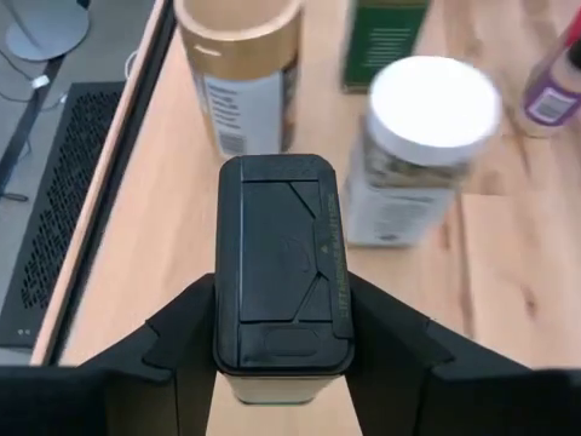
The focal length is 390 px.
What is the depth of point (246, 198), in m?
0.10
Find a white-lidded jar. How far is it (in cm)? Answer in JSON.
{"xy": [432, 116], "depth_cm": 14.4}
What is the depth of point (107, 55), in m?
1.78
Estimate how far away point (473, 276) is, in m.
0.37
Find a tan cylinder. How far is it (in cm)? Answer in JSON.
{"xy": [239, 32], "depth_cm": 16.7}
